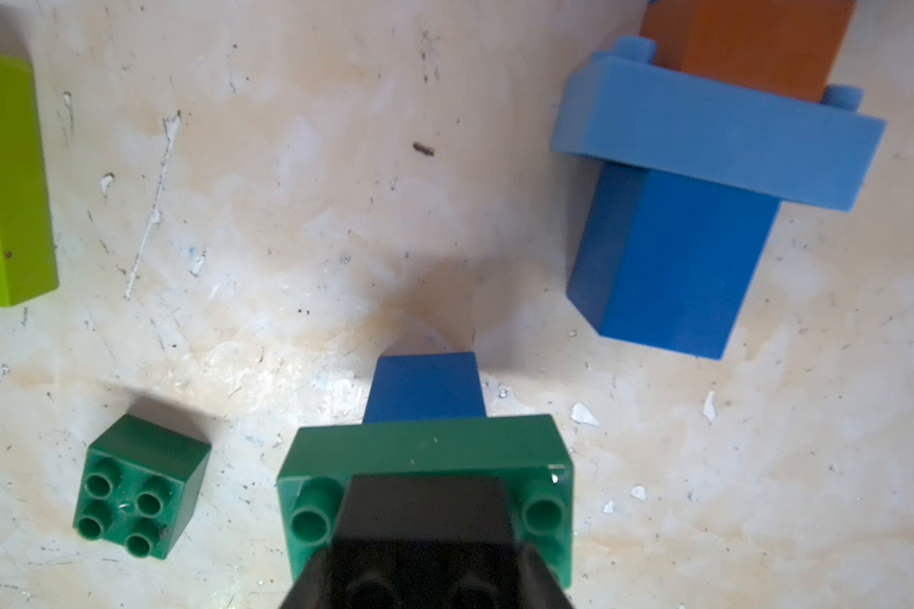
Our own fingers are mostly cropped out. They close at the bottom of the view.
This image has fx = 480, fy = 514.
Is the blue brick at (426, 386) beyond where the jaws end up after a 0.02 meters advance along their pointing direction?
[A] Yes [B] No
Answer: A
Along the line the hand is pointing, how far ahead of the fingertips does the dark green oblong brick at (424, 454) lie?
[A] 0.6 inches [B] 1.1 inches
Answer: A
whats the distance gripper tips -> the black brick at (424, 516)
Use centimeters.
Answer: 1.8 centimeters
